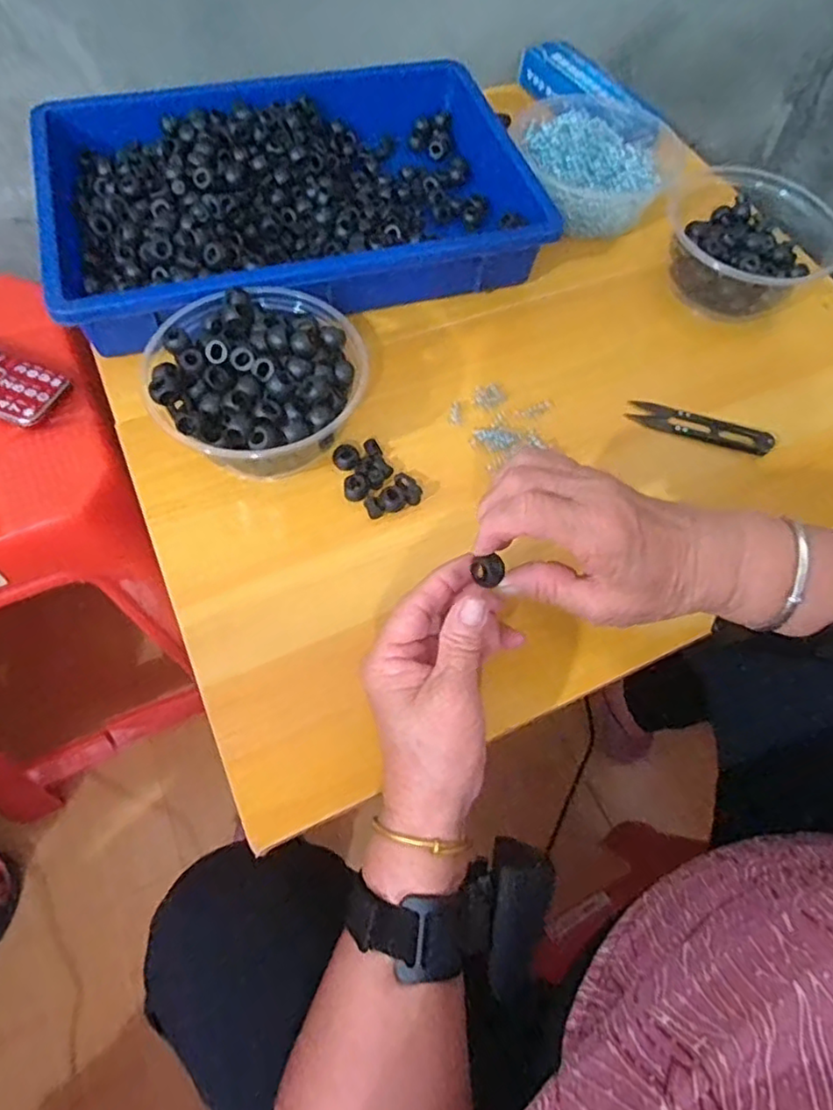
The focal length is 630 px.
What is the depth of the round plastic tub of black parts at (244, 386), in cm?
40.5
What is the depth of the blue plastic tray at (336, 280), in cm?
50.0
